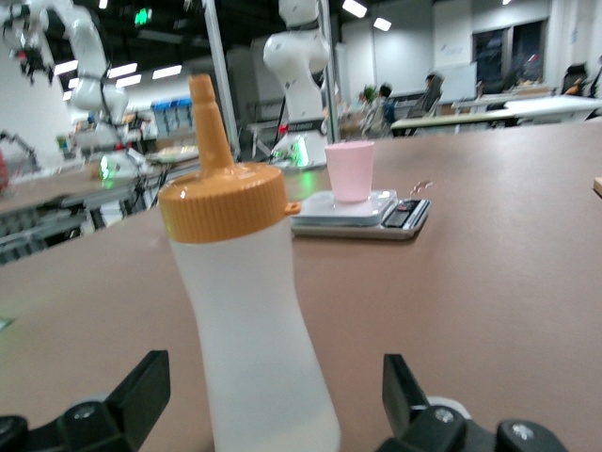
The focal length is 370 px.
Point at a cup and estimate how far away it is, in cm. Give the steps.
Location: (350, 159)
Edges: (328, 171), (372, 171)
Apparent size = 372 - 328 = 44 px
Actual size ~ 6.4 cm
Depth = focal length * actual size / apparent size = 370 * 6.4 / 44 = 53.8 cm
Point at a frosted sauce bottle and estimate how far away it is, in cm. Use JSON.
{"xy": [224, 212], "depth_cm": 12.9}
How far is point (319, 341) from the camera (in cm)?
29.7
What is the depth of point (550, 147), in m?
0.993
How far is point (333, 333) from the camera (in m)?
0.304
